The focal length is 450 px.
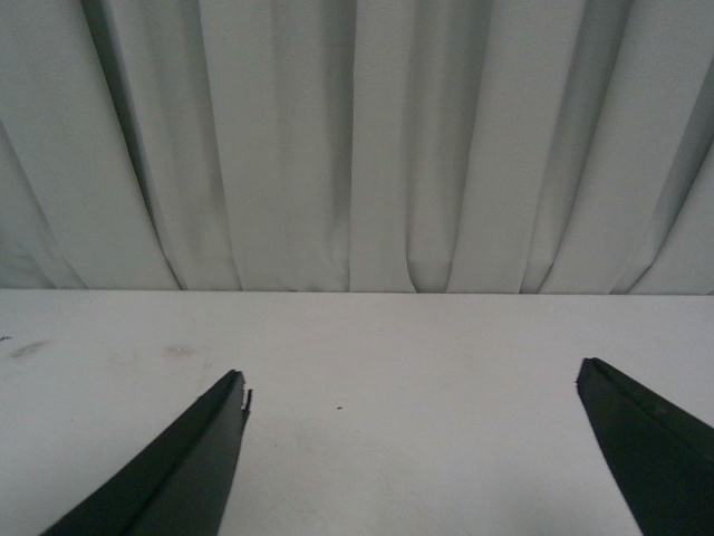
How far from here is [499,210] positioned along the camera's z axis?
0.508 m

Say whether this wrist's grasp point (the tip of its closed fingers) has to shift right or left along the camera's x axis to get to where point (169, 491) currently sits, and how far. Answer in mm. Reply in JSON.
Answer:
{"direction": "left", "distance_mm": 39}

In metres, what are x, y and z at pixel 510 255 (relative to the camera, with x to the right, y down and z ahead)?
(0.189, -0.023, 0.549)

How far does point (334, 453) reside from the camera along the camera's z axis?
387 mm

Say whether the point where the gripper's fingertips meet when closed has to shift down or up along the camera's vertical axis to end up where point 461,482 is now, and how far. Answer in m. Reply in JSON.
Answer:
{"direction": "down", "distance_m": 0.149}

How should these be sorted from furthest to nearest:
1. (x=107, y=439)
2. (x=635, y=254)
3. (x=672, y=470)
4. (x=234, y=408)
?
(x=635, y=254)
(x=107, y=439)
(x=234, y=408)
(x=672, y=470)

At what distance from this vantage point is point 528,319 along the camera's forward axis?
555mm

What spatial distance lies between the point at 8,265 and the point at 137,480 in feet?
2.283

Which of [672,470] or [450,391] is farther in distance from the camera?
[450,391]

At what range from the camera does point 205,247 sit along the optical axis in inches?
22.36

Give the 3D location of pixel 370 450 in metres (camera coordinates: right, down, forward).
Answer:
(0.012, 0.156, 0.390)

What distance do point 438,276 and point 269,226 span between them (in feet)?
0.754

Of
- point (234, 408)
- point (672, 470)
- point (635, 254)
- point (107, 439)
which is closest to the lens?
point (672, 470)

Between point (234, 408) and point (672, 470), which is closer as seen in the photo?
point (672, 470)

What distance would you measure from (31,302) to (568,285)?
0.724 metres

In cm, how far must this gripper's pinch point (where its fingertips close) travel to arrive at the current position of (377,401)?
35.6

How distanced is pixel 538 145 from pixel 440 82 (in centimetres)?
12.1

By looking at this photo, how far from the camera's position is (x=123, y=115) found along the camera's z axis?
48.7 centimetres

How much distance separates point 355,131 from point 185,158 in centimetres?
19.3

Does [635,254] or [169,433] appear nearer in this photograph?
[169,433]

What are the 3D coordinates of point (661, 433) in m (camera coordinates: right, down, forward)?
(0.050, 0.026, 0.072)

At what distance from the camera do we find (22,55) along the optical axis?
42.8 cm

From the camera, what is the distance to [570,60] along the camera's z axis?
41.1 centimetres

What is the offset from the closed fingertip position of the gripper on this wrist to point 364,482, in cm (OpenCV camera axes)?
(-0.2, 14.9, 26.2)

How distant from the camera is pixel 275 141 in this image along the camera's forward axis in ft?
1.530

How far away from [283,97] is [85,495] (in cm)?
39.7

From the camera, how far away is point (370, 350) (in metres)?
0.508
